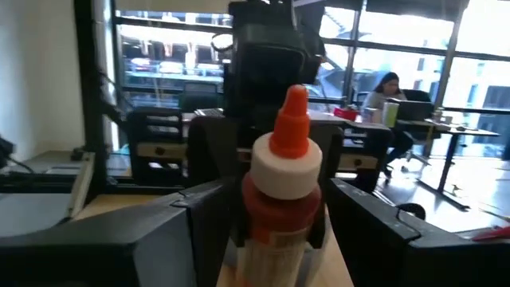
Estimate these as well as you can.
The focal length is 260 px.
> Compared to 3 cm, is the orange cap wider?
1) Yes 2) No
2
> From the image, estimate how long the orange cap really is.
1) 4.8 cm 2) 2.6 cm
2
